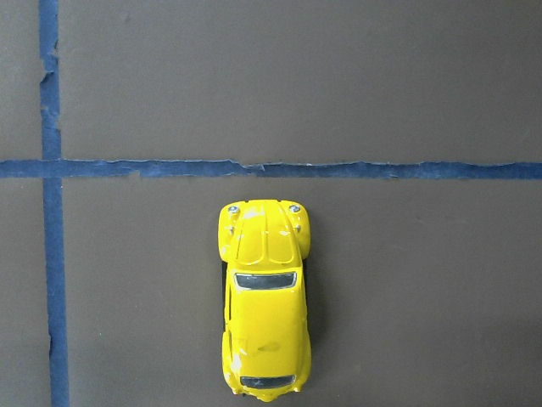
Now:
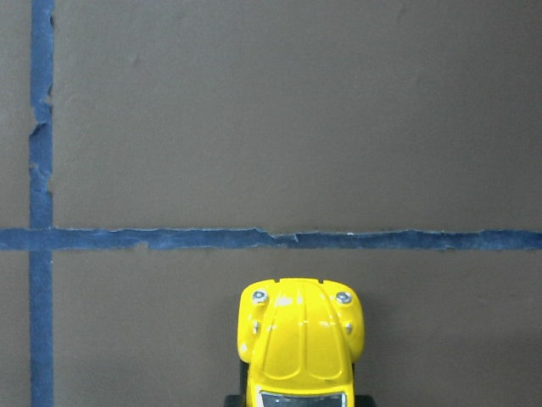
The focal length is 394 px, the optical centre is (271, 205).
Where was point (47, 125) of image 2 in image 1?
[54, 74]
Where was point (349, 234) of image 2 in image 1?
[308, 164]
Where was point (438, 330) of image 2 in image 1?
[383, 246]
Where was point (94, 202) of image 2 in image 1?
[95, 138]
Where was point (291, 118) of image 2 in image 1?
[258, 66]
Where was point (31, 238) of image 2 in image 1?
[44, 167]
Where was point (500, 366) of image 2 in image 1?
[436, 276]
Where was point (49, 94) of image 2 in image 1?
[55, 48]
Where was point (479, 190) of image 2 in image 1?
[419, 128]
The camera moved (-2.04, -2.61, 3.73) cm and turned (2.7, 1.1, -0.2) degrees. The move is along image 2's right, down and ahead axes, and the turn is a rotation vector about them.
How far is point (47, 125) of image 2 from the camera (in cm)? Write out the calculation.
In image 1: (54, 74)
Lens distortion: small
Corrected for the turn = (54, 74) rotated by (-2.7, -1.1, 0.2) degrees = (48, 92)
Parallax in y = 92 - 125 = -33 px
Pixels from centre = 92 - 205 = -113 px
Depth = (focal length * move down - pixels from centre * move ahead) / parallax = (394 * (-2.61) - (-113) * 3.73) / (-33) = (-1028.34 - (-421.49)) / (-33) = -606.85 / (-33) = 18.4 cm
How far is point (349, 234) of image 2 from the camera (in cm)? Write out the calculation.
In image 1: (308, 164)
Lens distortion: small
Corrected for the turn = (308, 164) rotated by (-2.7, -1.1, 0.2) degrees = (300, 183)
Parallax in y = 183 - 234 = -51 px
Pixels from centre = 183 - 205 = -22 px
Depth = (focal length * move down - pixels from centre * move ahead) / parallax = (394 * (-2.61) - (-22) * 3.73) / (-51) = (-1028.34 - (-82.06)) / (-51) = -946.28 / (-51) = 18.6 cm
